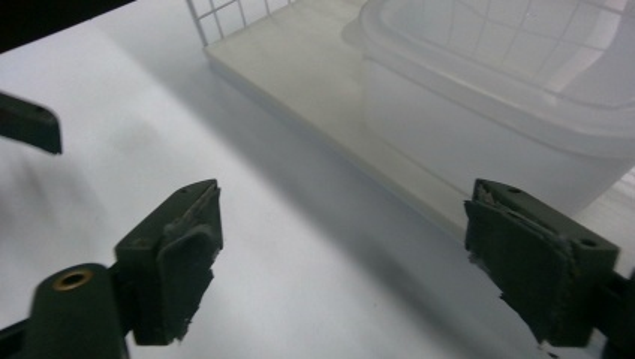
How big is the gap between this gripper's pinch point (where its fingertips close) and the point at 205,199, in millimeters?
47

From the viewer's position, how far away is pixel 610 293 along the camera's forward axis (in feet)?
0.206

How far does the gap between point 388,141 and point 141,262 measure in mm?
144

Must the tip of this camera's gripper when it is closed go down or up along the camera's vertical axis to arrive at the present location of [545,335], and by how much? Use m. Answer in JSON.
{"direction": "down", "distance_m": 0.028}

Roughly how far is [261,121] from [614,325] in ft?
0.663

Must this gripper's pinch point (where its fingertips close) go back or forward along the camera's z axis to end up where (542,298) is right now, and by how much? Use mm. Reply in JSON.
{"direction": "back", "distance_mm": 41}

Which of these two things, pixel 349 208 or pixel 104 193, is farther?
pixel 104 193

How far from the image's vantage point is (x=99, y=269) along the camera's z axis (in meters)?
0.062

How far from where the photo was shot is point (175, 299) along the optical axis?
6.8cm

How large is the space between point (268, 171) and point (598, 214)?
0.169 metres

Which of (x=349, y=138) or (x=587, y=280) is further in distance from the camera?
(x=349, y=138)

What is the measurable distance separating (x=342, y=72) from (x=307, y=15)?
0.091 metres

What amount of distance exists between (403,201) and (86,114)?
0.797ft

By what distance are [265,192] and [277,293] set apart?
2.38 inches

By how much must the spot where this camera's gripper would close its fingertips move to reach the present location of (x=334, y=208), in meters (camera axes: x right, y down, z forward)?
(0.001, 0.010, 0.069)

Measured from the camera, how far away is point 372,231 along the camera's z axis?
6.72 inches

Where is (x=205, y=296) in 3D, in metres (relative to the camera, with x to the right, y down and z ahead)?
(-0.054, 0.057, 0.158)

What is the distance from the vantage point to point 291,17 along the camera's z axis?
282 mm

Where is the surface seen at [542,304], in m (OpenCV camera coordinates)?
(0.050, 0.028, 0.072)

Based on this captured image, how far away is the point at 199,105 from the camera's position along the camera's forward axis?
24.2 centimetres

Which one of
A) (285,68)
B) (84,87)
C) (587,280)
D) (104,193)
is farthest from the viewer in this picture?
(84,87)

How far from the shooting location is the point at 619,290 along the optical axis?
0.063m

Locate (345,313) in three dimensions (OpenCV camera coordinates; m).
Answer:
(0.013, 0.061, 0.148)

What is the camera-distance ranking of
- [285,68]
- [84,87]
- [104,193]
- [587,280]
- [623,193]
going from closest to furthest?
1. [587,280]
2. [623,193]
3. [104,193]
4. [285,68]
5. [84,87]

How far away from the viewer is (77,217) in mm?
191

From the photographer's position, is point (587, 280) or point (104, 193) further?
point (104, 193)

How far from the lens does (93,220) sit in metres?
0.189
